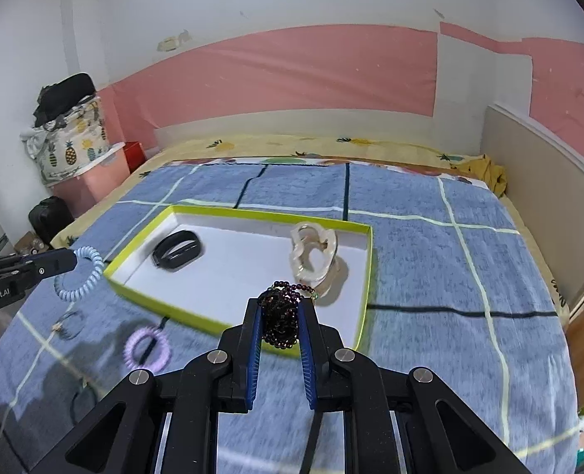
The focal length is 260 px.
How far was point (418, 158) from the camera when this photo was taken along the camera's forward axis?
1.09 metres

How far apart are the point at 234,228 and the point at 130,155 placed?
59.14 inches

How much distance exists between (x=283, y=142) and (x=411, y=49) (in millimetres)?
859

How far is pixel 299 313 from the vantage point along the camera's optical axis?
0.358 feet

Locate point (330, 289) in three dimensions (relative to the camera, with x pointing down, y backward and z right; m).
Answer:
(0.052, -0.249, 0.038)

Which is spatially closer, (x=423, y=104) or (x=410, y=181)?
(x=410, y=181)

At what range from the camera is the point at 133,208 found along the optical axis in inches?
16.23

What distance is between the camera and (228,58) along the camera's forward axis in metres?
1.13

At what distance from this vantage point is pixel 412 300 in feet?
0.76

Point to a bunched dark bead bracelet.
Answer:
[279, 315]

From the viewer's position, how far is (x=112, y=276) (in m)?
0.25

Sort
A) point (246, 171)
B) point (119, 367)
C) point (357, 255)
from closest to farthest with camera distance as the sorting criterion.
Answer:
point (119, 367) < point (357, 255) < point (246, 171)

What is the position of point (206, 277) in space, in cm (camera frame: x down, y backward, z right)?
(4.5, -27.1, -9.4)

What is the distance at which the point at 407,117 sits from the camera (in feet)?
3.65

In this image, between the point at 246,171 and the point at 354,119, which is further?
the point at 354,119

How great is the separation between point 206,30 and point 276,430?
5.333 ft

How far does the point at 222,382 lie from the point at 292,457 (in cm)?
13.0

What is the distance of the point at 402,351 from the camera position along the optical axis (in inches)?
7.47
